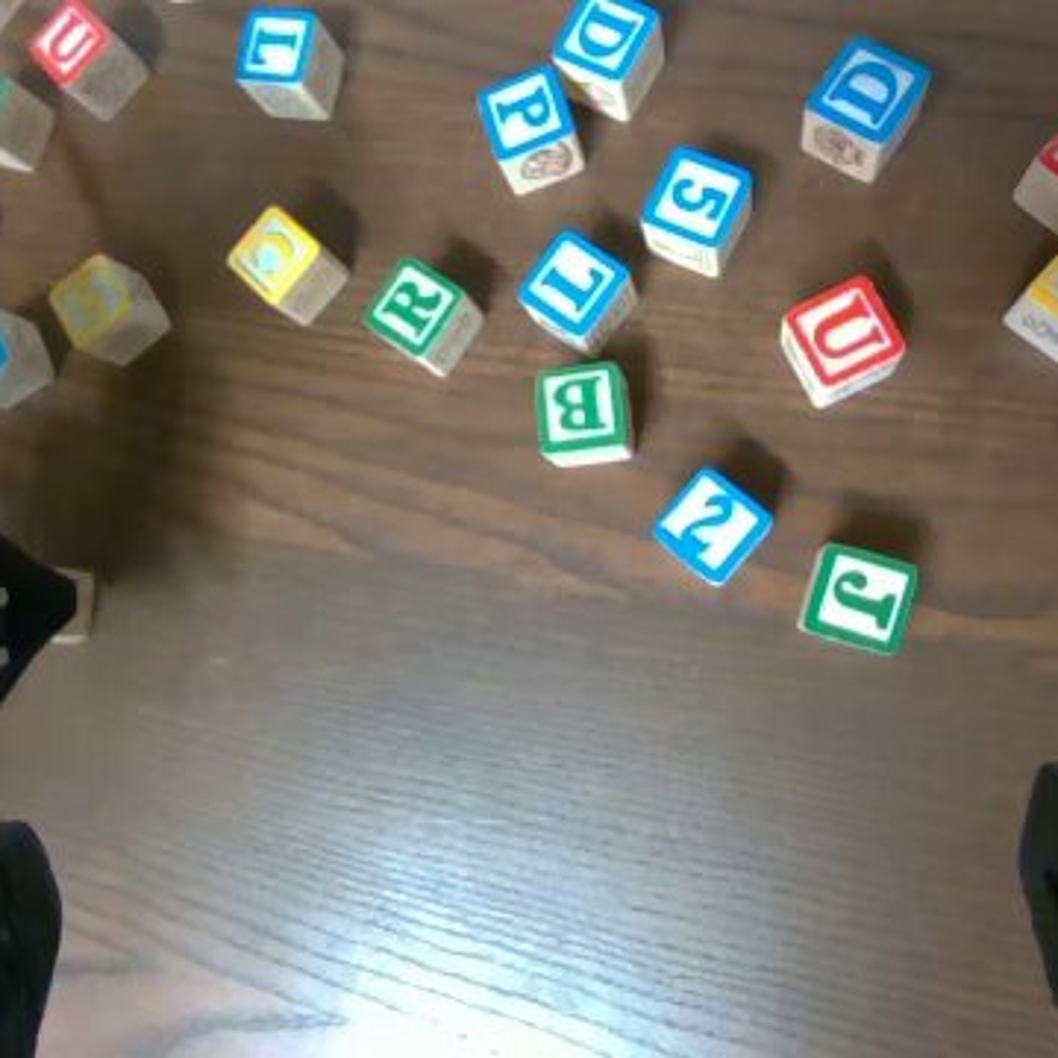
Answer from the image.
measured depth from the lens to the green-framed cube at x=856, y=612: 31 centimetres
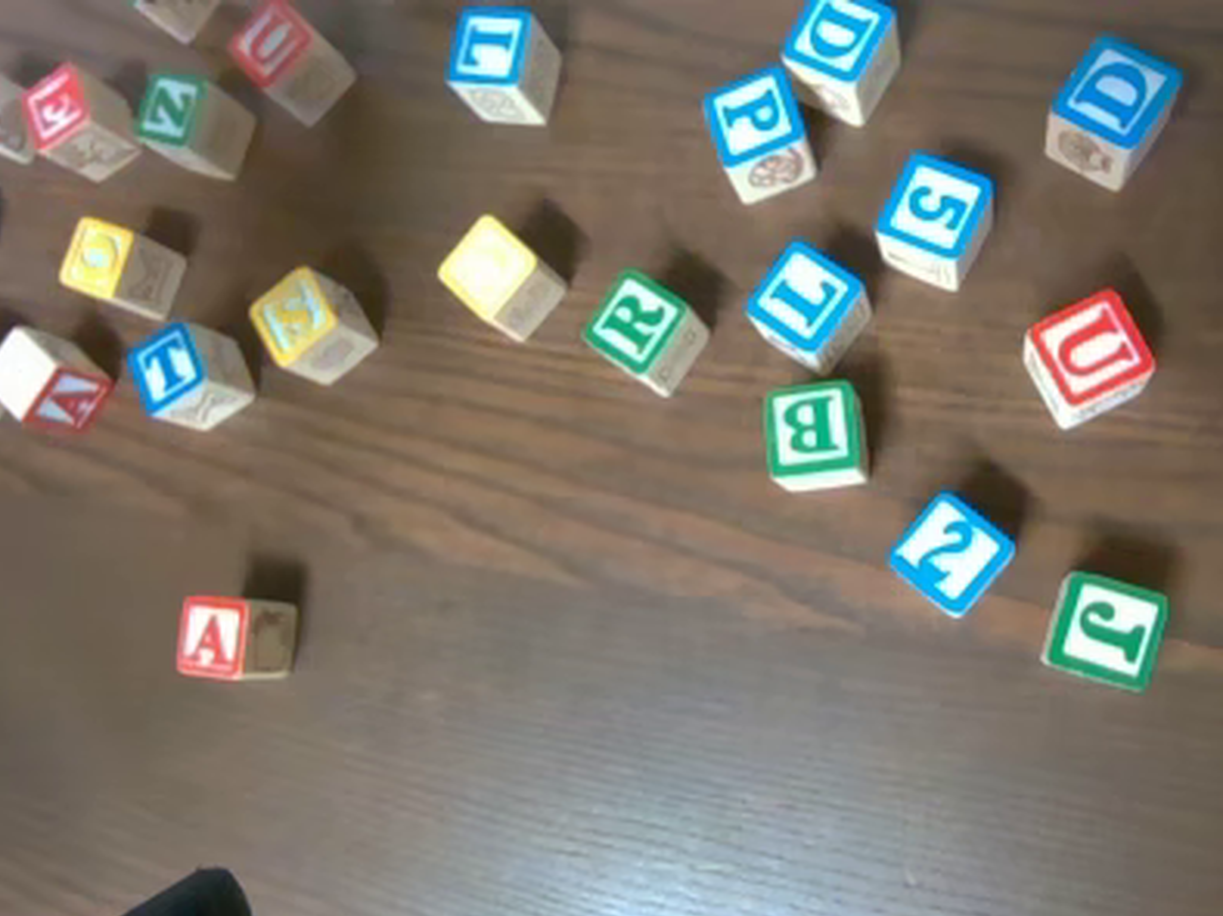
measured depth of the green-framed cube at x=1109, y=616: 31 centimetres
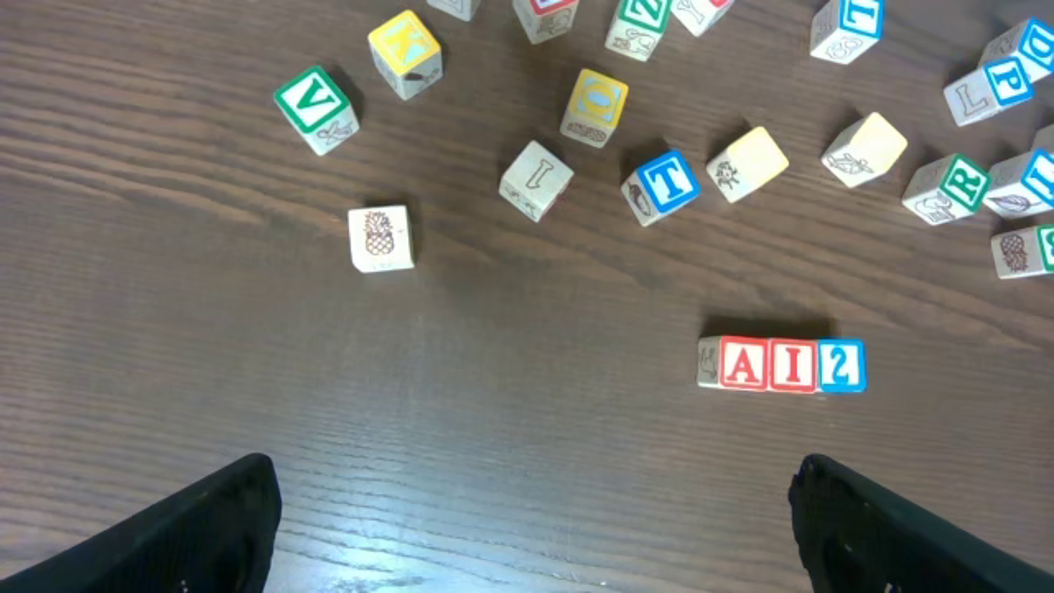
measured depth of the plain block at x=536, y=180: 30 centimetres
